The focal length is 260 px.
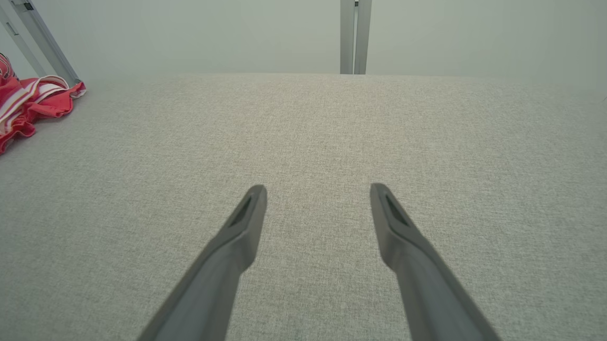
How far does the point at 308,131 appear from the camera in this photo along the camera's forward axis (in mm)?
320

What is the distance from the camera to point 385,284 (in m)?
0.192

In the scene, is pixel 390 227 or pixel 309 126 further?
pixel 309 126

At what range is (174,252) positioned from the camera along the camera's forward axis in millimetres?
224

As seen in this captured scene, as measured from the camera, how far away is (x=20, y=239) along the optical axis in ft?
0.826

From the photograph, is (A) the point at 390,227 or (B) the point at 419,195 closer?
(A) the point at 390,227

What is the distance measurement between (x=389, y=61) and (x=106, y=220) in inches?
28.38

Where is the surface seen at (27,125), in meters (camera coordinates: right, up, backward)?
(-0.417, 0.068, -0.381)

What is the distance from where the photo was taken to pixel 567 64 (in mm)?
609

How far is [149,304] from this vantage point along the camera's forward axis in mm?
201

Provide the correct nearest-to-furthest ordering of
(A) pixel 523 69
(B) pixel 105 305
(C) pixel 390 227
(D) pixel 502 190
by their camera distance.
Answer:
(C) pixel 390 227 < (B) pixel 105 305 < (D) pixel 502 190 < (A) pixel 523 69

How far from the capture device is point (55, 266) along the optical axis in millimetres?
230

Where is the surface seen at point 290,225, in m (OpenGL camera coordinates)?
(-0.011, -0.048, -0.229)

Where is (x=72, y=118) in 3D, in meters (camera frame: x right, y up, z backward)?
(-0.371, 0.084, -0.411)

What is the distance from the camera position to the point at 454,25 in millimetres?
618

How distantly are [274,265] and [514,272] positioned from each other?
0.183 m

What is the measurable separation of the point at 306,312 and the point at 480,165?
0.726ft

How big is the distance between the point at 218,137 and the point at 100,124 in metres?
0.201

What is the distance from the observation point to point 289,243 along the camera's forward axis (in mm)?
219

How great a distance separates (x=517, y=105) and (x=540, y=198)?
182mm

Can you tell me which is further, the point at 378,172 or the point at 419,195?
the point at 378,172

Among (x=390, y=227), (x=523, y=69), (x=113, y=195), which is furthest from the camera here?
(x=523, y=69)

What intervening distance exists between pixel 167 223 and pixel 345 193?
0.170 m
